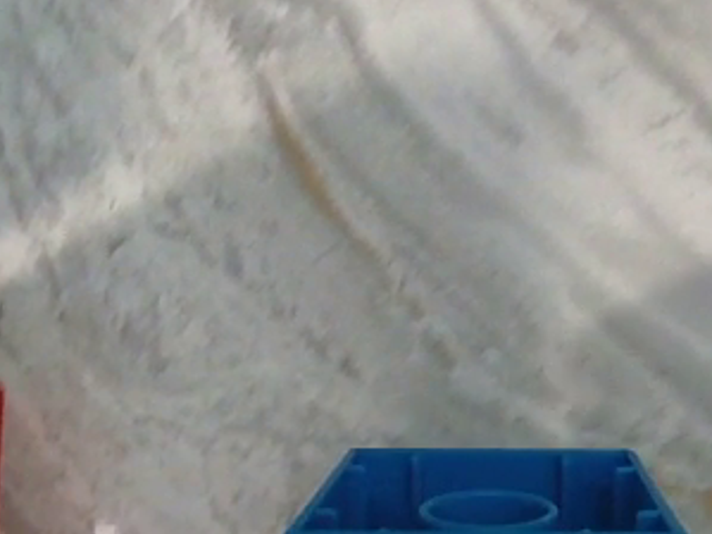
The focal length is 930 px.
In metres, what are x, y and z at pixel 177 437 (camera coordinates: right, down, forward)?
(-0.022, 0.021, 0.118)

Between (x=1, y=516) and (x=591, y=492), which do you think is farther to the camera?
(x=1, y=516)

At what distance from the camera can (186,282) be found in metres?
0.118

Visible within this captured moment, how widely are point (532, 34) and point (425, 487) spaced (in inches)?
2.15

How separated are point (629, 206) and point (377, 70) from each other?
34mm

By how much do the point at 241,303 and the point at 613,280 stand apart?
45mm

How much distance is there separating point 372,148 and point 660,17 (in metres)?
0.037

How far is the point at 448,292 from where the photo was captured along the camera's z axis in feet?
0.369

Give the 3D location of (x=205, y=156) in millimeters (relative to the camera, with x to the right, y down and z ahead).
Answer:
(-18, -13, 117)

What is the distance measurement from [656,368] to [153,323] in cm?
6.2

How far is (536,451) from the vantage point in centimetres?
9.8

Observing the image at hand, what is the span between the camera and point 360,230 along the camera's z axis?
0.375ft

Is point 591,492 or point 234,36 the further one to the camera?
point 234,36

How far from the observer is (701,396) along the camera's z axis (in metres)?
0.108

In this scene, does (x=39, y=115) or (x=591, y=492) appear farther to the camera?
(x=39, y=115)

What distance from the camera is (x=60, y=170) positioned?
0.394 feet

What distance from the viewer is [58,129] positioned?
0.120 meters

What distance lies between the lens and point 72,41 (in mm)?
120

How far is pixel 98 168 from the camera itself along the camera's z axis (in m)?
0.119

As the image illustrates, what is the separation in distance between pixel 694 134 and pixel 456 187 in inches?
1.14

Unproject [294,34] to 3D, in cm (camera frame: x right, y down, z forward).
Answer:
(-0.7, -2.8, 11.6)
